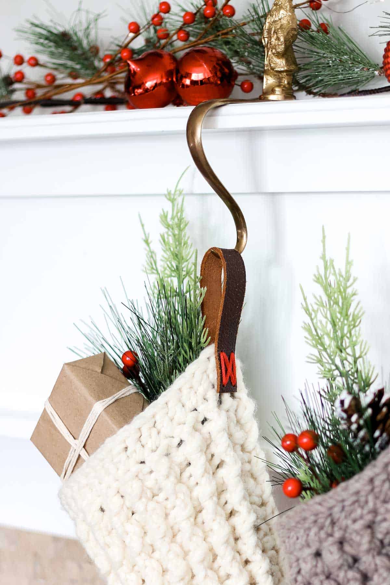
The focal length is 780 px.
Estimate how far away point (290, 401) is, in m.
0.623
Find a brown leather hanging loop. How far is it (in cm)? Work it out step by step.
Location: (223, 309)
Endpoints: (220, 248), (225, 391)
Span in pixels = √((225 − 220)² + (391 − 248)²) = 143 px
True span ≈ 10.4 cm
Distance from the camera = focal length × true span / span in pixels = 780 × 10.4 / 143 = 56.7 cm
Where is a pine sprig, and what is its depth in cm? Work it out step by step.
Location: (337, 329)
Endpoints: (323, 227), (345, 388)
Span in pixels = √((345 − 323)² + (388 − 227)²) = 162 px
True span ≈ 10.9 cm
Distance from the camera = focal length × true span / span in pixels = 780 × 10.9 / 162 = 52.5 cm
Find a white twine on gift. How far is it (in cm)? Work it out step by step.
Location: (85, 429)
Endpoints: (61, 478), (130, 384)
Span in pixels = √((130 − 61)² + (478 − 384)²) = 117 px
True span ≈ 8.9 cm
Distance from the camera = focal length × true span / span in pixels = 780 × 8.9 / 117 = 59.3 cm
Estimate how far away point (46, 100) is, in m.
0.721
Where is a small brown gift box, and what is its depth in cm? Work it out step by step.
Location: (80, 405)
Endpoints: (44, 456), (117, 368)
Span in pixels = √((117 − 44)² + (456 − 368)²) = 114 px
True span ≈ 8.8 cm
Distance from the camera = focal length × true span / span in pixels = 780 × 8.8 / 114 = 60.2 cm
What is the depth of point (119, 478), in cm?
54.2
